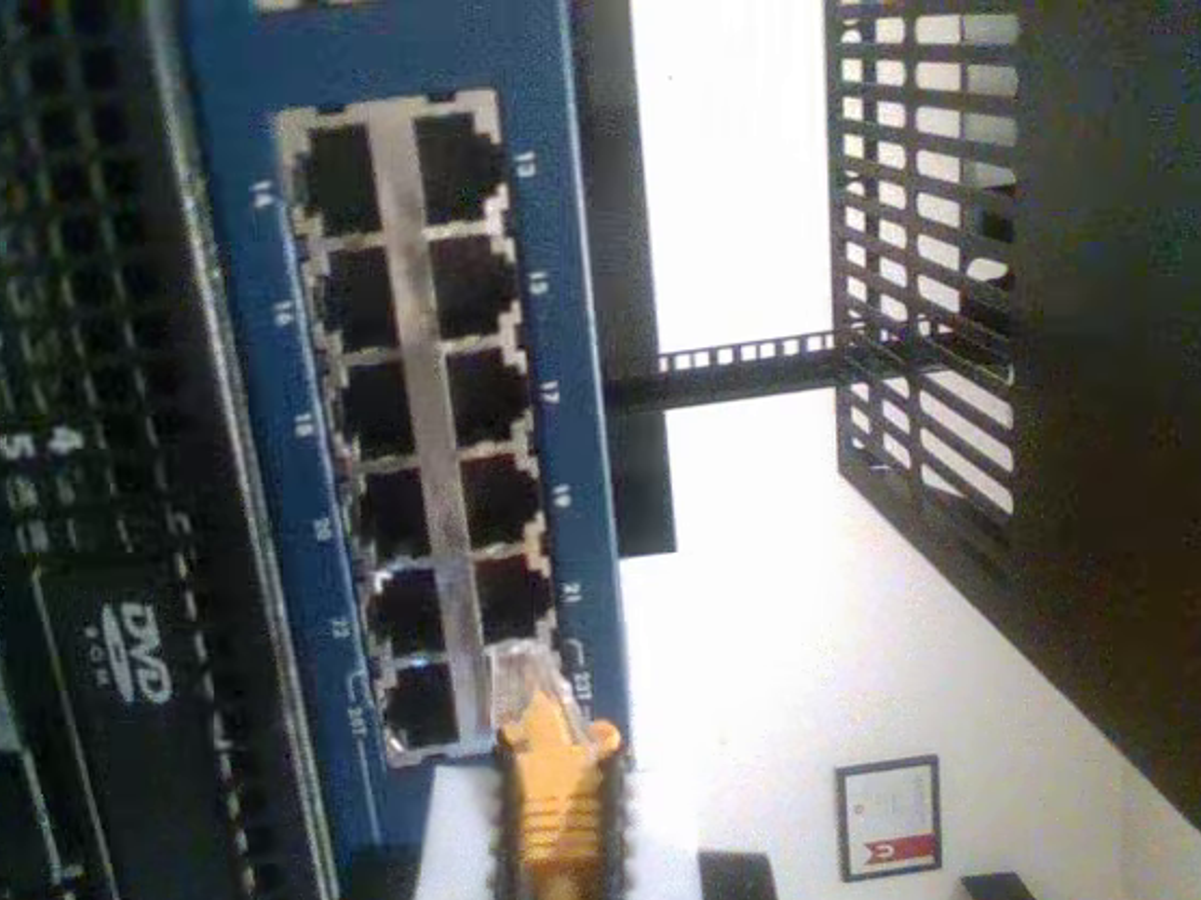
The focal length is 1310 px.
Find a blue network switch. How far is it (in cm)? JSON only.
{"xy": [389, 141], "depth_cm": 15.3}
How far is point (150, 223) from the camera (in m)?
0.144
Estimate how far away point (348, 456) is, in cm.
16.4
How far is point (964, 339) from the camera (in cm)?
43.2
